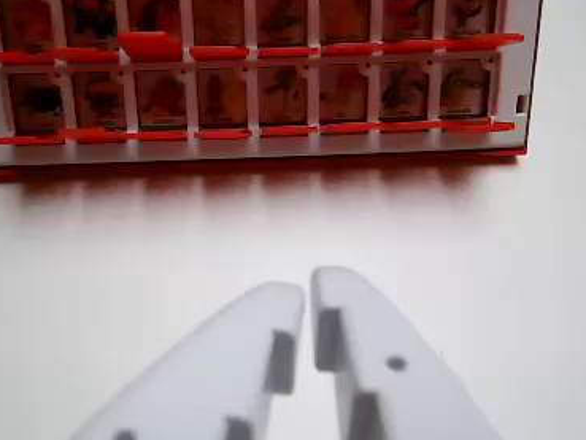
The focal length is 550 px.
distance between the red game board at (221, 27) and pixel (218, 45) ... 0.8 centimeters.
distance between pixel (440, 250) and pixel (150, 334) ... 14.6 centimeters.
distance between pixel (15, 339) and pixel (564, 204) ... 27.7 centimeters.
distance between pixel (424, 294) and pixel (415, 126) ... 8.8 centimeters.
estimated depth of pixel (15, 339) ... 23.6 centimeters.
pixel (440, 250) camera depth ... 27.7 centimeters.
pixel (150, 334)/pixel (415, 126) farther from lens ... Pixel (415, 126).
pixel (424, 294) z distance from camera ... 26.3 centimeters.
